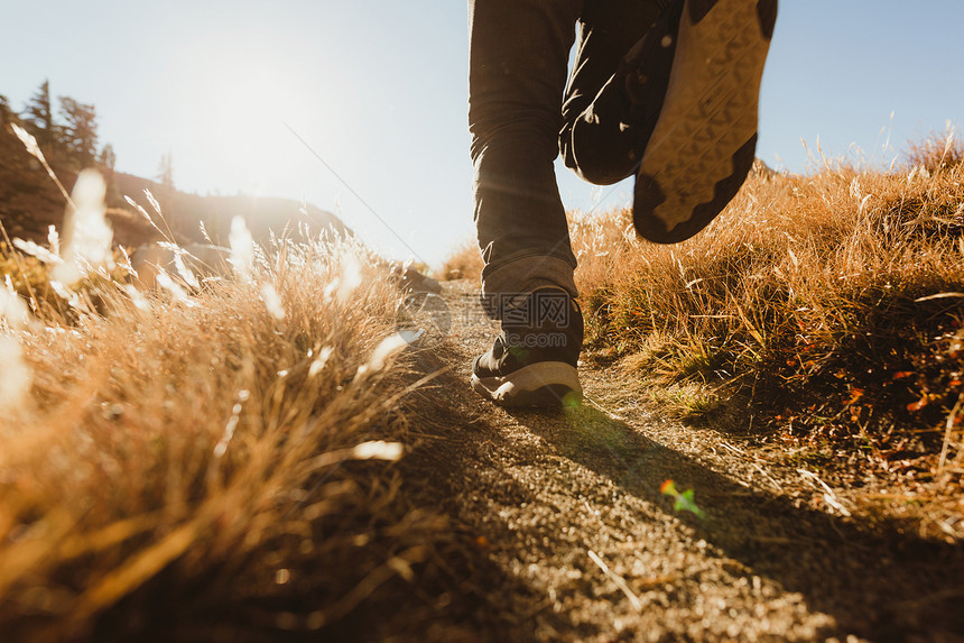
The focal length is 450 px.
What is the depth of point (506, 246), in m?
0.462
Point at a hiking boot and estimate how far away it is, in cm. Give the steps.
Pixel: (534, 352)
Opposite edges: (506, 405), (565, 291)
Span in the image = sqrt((565 - 506)^2 + (405 - 291)^2) = 128 px
True span: about 13.3 cm
Depth = focal length * true span / span in the image = 450 * 13.3 / 128 = 46.8 cm
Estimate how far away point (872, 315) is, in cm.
42.8
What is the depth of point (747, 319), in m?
0.538
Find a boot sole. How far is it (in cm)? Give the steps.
Pixel: (534, 386)
Opposite edges: (472, 387), (580, 385)
Span in the image = sqrt((580 - 472)^2 + (387 - 385)^2) = 108 px
True span: about 11.2 cm
Depth = focal length * true span / span in the image = 450 * 11.2 / 108 = 46.7 cm
